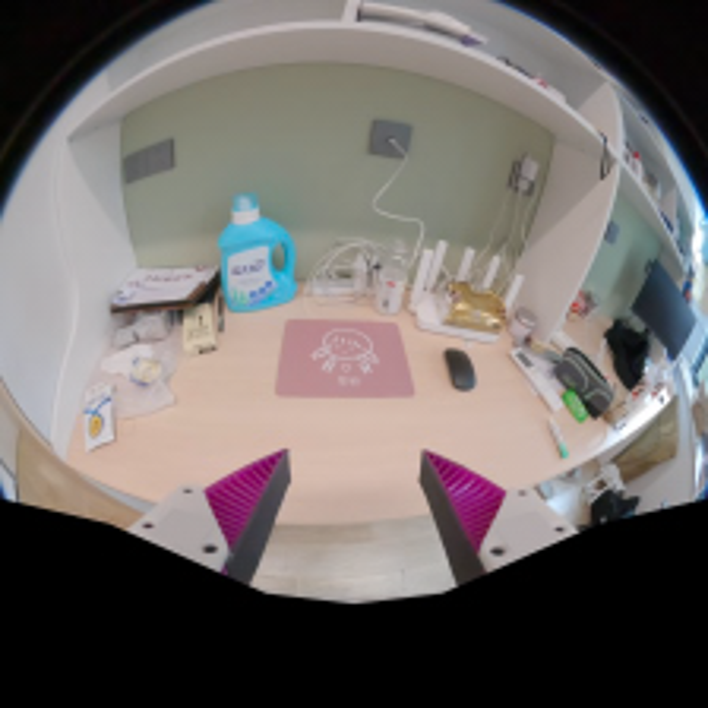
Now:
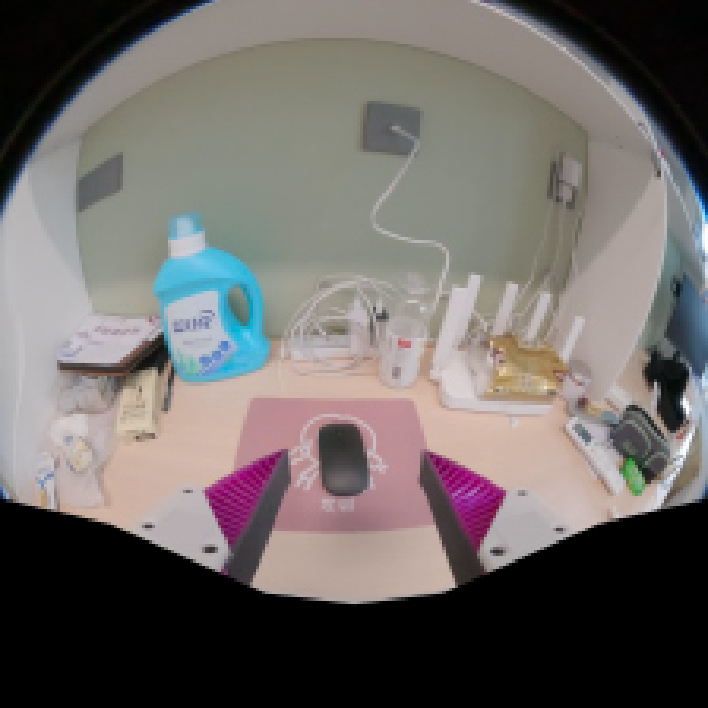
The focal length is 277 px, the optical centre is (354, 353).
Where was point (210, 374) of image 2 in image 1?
[255, 304]
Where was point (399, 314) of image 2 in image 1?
[388, 265]
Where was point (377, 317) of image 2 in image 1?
[373, 267]
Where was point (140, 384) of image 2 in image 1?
[200, 314]
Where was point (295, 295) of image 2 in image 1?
[315, 251]
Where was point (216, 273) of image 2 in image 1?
[268, 235]
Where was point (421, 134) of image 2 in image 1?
[411, 146]
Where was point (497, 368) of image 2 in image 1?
[454, 304]
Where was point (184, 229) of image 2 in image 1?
[245, 204]
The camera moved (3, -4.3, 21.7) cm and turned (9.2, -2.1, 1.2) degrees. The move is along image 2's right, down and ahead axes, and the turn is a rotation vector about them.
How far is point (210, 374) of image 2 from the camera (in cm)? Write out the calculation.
Match in image 1: (255, 304)
Lens distortion: too large to triangulate
Estimated depth ≈ 42.4 cm
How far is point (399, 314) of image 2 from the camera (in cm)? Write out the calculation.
Match in image 1: (388, 265)
Lens distortion: small
Corrected for the turn = (388, 265) rotated by (-9.2, 2.1, -1.2) degrees = (396, 311)
Shift in x = 396 - 399 = -3 px, too small to triangulate
Estimated depth ≈ 39.0 cm
